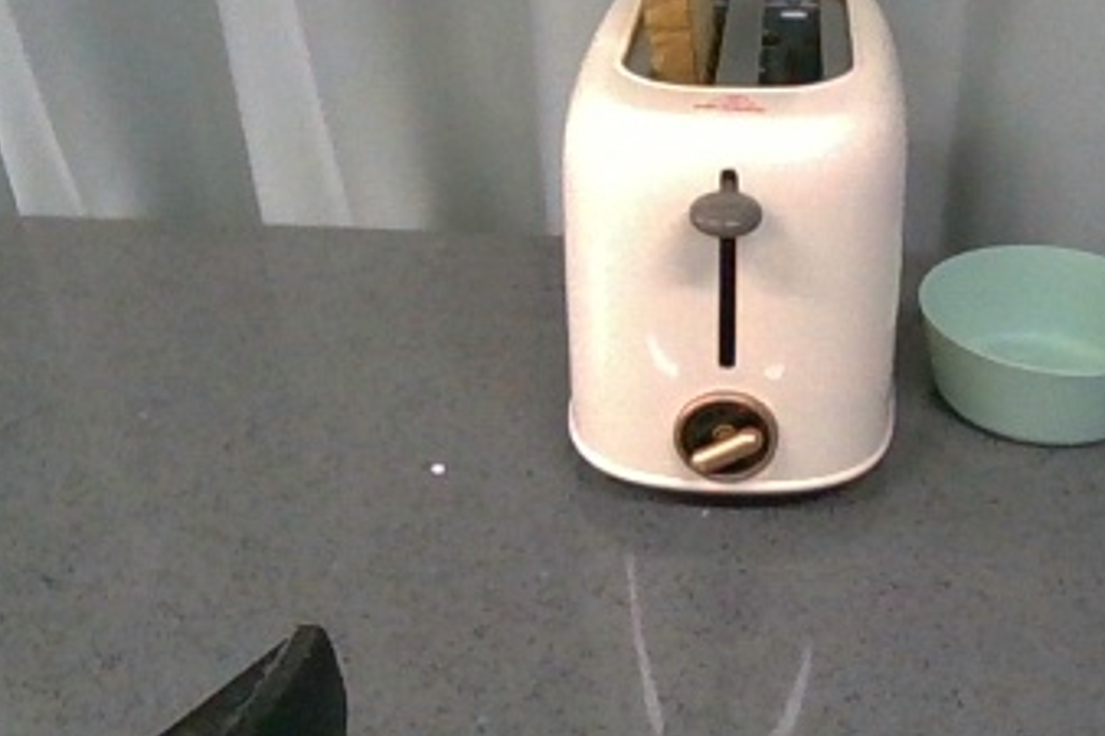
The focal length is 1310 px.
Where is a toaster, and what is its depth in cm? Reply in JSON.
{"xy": [730, 207], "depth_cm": 43.4}
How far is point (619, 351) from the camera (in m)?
0.49
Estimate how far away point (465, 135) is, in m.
0.75
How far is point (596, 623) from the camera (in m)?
0.47
